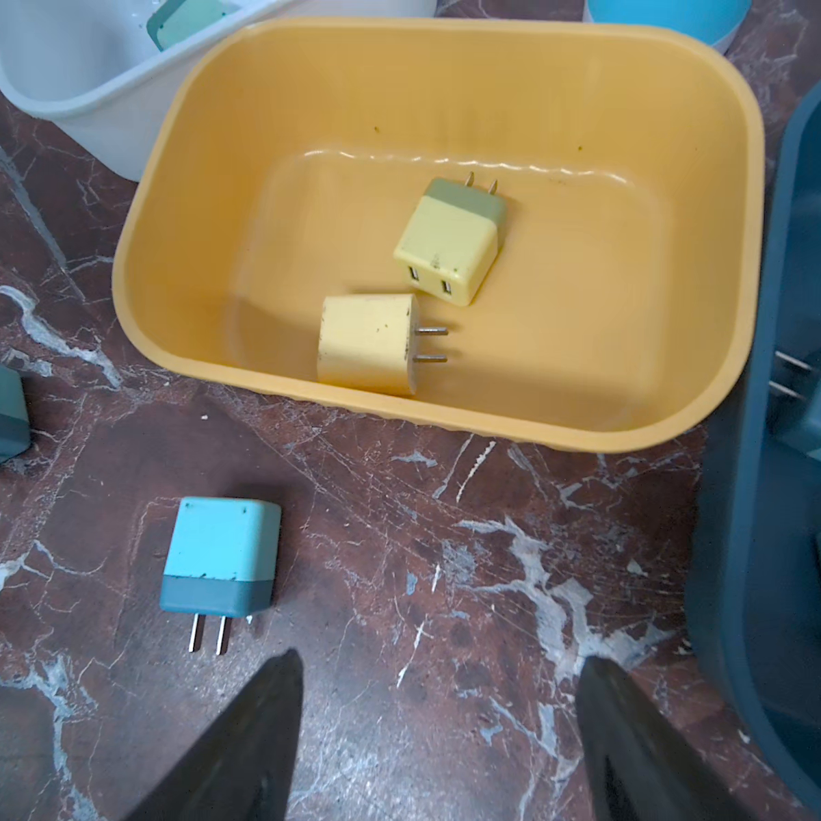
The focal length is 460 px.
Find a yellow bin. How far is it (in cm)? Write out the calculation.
Pixel: (136, 285)
Edges: (135, 194), (760, 254)
Apparent size = √((760 − 135)² + (254 − 194)²) = 628 px
Actual size ≈ 24.5 cm
Depth = focal length × actual size ÷ apparent size = 460 × 24.5 ÷ 628 = 17.9 cm
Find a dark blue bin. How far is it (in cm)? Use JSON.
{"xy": [740, 497], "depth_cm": 13.8}
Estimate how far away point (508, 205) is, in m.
0.243
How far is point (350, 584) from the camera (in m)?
0.213
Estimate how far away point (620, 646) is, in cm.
19.2
